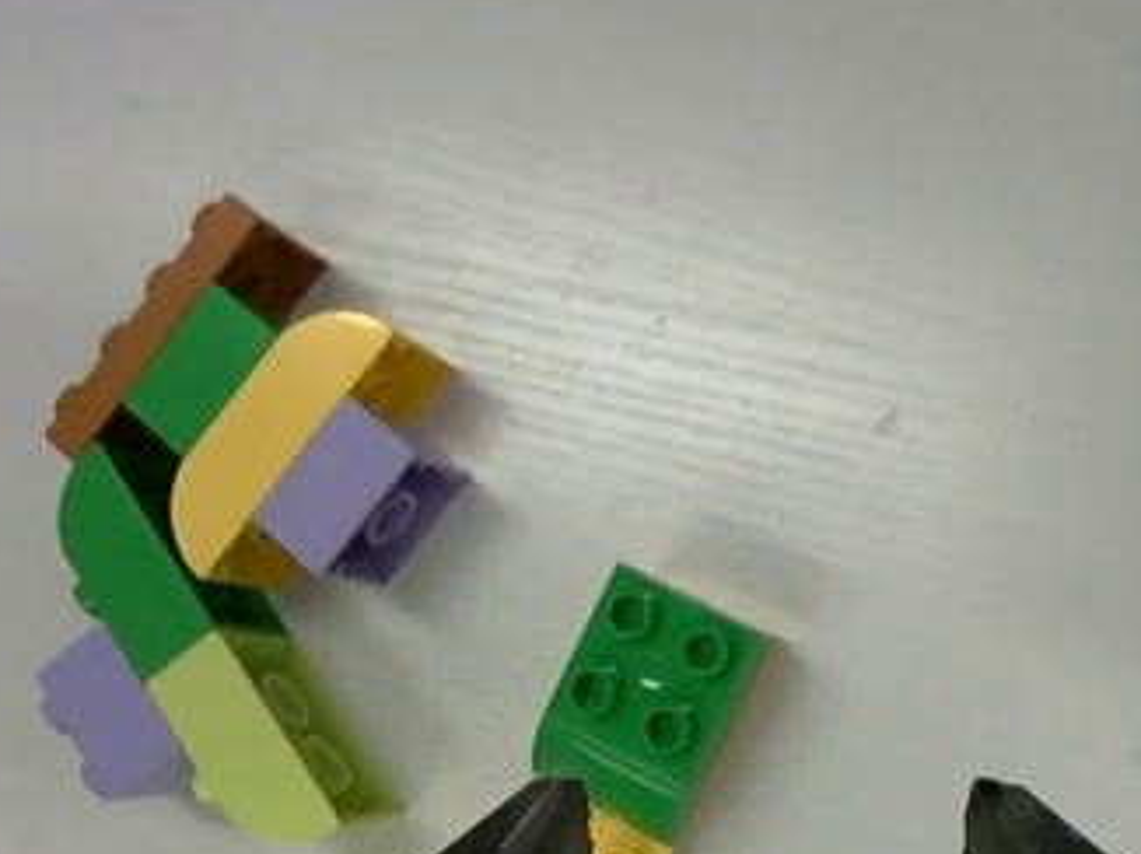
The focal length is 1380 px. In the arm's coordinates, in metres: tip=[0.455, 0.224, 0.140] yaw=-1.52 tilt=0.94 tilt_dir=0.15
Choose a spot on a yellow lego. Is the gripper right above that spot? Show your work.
Yellow lego: pixel (330, 358)
Where the gripper would land: (872, 774)
Error right in the picture ≈ -0.102 m
Error up in the picture ≈ 0.082 m
Picture right, in the arm's axes = (cos(yaw), sin(yaw)) = (cos(-1.52), sin(-1.52)) = (0.051, -0.999)
Picture up, in the arm's axes = (-sin(yaw), cos(yaw)) = (0.999, 0.051)
Move = error right × picture right + error up × picture up = -0.102 × (0.051, -0.999) + 0.082 × (0.999, 0.051) = (0.077, 0.106) m
Goal = tip + move = (0.455, 0.224) + (0.077, 0.106) = (0.532, 0.330) m
Length of the move = √(0.077² + 0.106²) = 0.131 m
Lined up (within 0.02 m)? 0.131 ≥ 0.02, so no
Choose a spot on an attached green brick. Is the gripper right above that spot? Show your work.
Attached green brick: pixel (656, 684)
Where the gripper would land: (872, 774)
Error right in the picture ≈ -0.037 m
Error up in the picture ≈ 0.017 m
Picture right, in the arm's axes = (cos(yaw), sin(yaw)) = (cos(-1.52), sin(-1.52)) = (0.051, -0.999)
Picture up, in the arm's axes = (-sin(yaw), cos(yaw)) = (0.999, 0.051)
Move = error right × picture right + error up × picture up = -0.037 × (0.051, -0.999) + 0.017 × (0.999, 0.051) = (0.015, 0.038) m
Goal = tip + move = (0.455, 0.224) + (0.015, 0.038) = (0.470, 0.262) m
Length of the move = √(0.015² + 0.038²) = 0.041 m
Lined up (within 0.02 m)? 0.041 ≥ 0.02, so no
